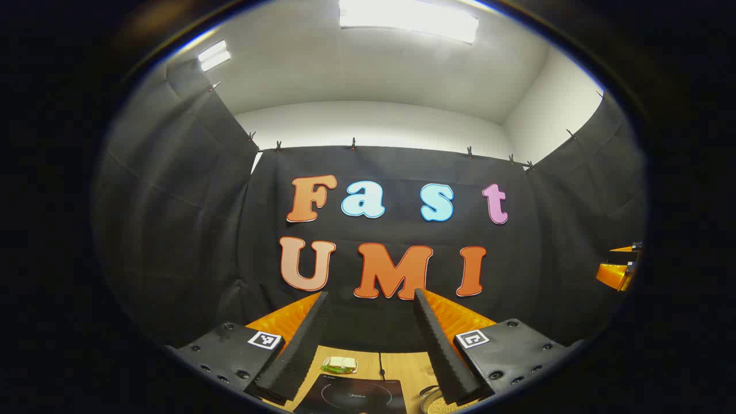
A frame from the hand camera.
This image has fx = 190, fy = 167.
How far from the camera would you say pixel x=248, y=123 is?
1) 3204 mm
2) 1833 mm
2)

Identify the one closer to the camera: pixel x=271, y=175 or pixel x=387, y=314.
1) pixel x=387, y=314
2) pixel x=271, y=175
1)

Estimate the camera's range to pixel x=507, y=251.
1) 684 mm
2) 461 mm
1)

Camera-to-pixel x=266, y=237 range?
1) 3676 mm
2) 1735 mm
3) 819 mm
3)

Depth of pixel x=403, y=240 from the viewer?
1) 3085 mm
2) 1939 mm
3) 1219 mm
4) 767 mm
4)

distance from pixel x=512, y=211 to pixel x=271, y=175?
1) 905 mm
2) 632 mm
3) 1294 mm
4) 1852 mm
3)

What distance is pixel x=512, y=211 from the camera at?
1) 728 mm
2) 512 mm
1)

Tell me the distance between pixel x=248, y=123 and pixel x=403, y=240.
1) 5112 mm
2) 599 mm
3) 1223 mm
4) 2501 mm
4)

